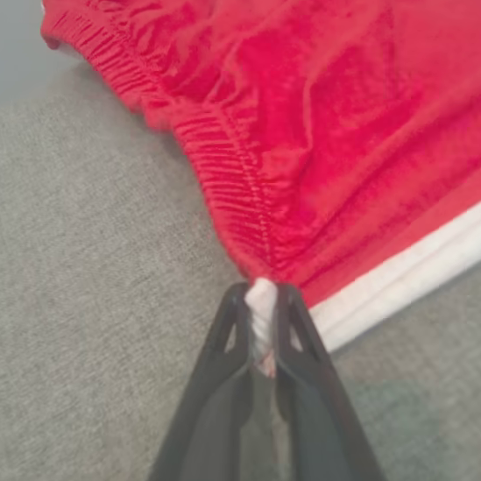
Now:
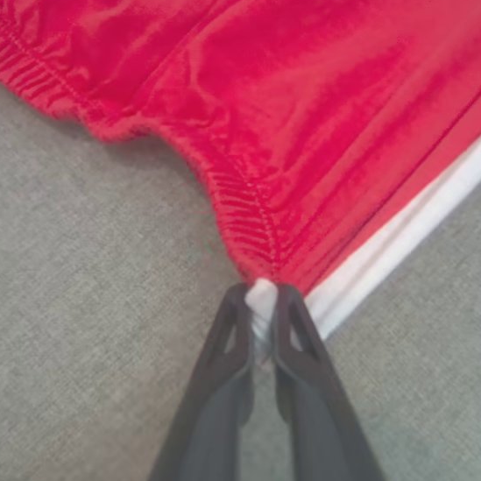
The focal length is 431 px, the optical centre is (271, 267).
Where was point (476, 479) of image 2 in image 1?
out of view
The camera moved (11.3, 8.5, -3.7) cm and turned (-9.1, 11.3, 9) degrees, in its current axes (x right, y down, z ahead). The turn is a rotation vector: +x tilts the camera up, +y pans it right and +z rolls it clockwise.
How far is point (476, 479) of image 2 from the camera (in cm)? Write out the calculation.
In image 1: out of view, so can't triangulate
Depth by eye ≈ 13.5 cm
